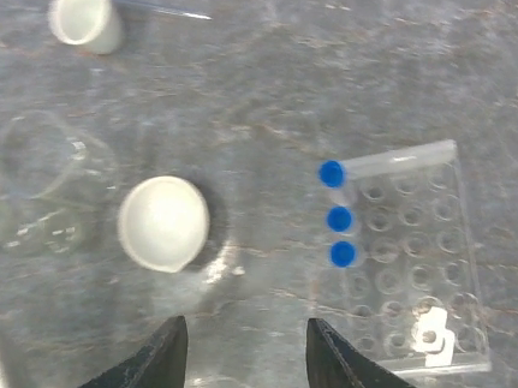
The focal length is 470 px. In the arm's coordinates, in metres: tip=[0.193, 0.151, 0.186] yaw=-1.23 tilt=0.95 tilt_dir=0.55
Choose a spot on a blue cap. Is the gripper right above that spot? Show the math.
Blue cap: pixel (331, 171)
Spot straight below the gripper: (319, 305)
Gap right in the image ≈ 0.018 m
Gap up in the image ≈ 0.069 m
Image right, in the arm's axes = (cos(yaw), sin(yaw)) = (cos(-1.23), sin(-1.23)) = (0.334, -0.942)
Image up, in the arm's axes = (-sin(yaw), cos(yaw)) = (0.942, 0.334)
Move = gap right * image right + gap up * image up = 0.018 * (0.334, -0.942) + 0.069 * (0.942, 0.334) = (0.071, 0.006) m
Goal = tip + move = (0.193, 0.151) + (0.071, 0.006) = (0.264, 0.157) m
Distance to move = sqrt(0.071^2 + 0.006^2) = 0.071 m
Lined up (within 0.02 m)? 0.071 >= 0.02, so no
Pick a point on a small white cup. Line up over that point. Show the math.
Small white cup: pixel (84, 19)
Spot straight below the gripper: (319, 305)
Gap right in the image ≈ -0.166 m
Gap up in the image ≈ 0.209 m
Image right, in the arm's axes = (cos(yaw), sin(yaw)) = (cos(-1.23), sin(-1.23)) = (0.334, -0.942)
Image up, in the arm's axes = (-sin(yaw), cos(yaw)) = (0.942, 0.334)
Move = gap right * image right + gap up * image up = -0.166 * (0.334, -0.942) + 0.209 * (0.942, 0.334) = (0.141, 0.226) m
Goal = tip + move = (0.193, 0.151) + (0.141, 0.226) = (0.334, 0.377) m
Distance to move = sqrt(0.141^2 + 0.226^2) = 0.266 m
Lined up already (within 0.02 m)? 0.266 >= 0.02, so no
